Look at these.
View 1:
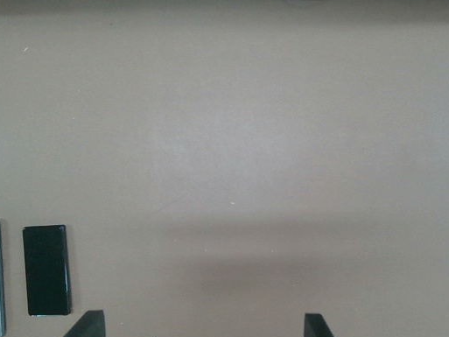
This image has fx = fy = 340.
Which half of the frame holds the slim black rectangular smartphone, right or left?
left
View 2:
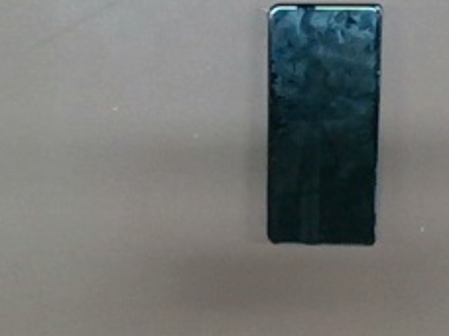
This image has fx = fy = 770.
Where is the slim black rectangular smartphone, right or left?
right
